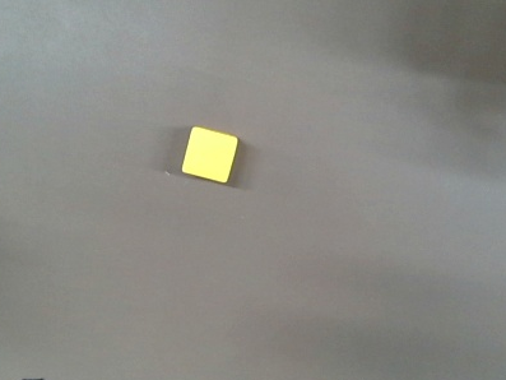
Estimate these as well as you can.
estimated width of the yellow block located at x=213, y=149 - 4.8 cm.
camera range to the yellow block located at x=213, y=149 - 52.2 cm.
